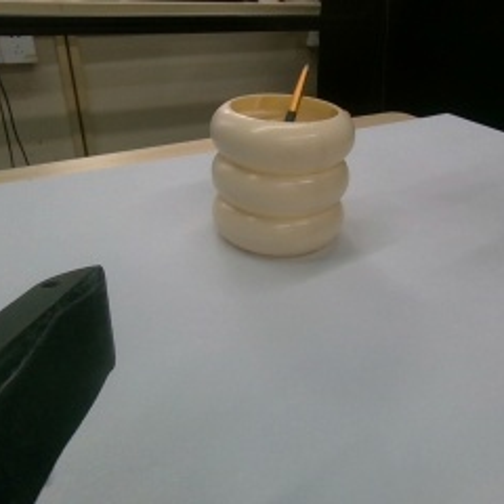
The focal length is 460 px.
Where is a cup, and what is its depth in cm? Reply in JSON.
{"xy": [280, 162], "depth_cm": 29.4}
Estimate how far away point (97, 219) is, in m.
0.37
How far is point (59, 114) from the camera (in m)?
1.42
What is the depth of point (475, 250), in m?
0.36
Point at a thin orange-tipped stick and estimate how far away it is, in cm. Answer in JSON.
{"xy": [299, 89], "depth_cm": 34.7}
